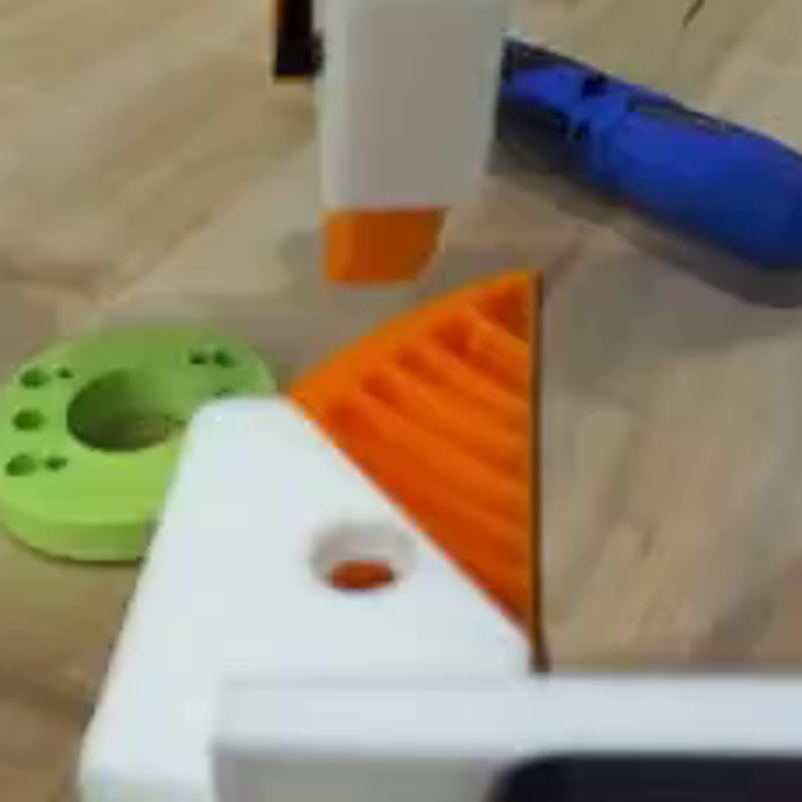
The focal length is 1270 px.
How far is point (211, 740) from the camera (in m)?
0.100
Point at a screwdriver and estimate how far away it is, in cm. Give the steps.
Location: (688, 169)
Endpoints: (669, 224), (712, 121)
Apparent size = sqrt((712 - 669)^2 + (224 - 121)^2) = 112 px
True size ≈ 4.3 cm
Depth = focal length * true size / apparent size = 1270 * 4.3 / 112 = 48.8 cm
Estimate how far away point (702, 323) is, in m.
0.460
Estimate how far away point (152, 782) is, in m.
0.113
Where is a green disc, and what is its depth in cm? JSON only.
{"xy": [82, 425], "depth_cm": 38.7}
